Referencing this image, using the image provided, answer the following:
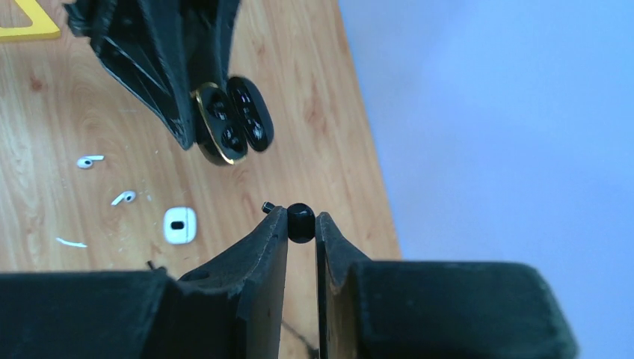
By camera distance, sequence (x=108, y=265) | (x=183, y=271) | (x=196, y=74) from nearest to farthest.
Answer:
(x=196, y=74) < (x=108, y=265) < (x=183, y=271)

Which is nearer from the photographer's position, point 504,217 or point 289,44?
point 504,217

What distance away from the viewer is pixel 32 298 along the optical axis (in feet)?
0.104

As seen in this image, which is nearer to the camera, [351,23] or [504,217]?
[504,217]

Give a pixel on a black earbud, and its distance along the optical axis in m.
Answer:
(300, 223), 0.143 m

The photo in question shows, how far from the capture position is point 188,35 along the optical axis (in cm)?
20.8

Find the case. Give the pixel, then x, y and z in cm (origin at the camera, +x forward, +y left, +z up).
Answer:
(229, 126), at (21.0, 5.5, 3.4)

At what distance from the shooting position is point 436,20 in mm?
585

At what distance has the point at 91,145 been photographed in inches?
17.23

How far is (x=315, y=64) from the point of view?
2.266 feet

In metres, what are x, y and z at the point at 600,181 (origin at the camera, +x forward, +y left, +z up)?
(0.448, -0.405, -0.005)

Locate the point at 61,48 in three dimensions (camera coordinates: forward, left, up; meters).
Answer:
(0.435, 0.345, 0.177)

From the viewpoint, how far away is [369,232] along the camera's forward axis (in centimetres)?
70.9

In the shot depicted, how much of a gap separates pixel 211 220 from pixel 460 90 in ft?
1.605

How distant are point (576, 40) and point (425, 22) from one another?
246 millimetres

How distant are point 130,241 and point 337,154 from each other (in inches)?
16.37

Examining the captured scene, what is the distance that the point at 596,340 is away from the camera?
489mm

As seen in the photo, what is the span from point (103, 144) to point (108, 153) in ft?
0.045

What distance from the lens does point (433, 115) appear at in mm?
630
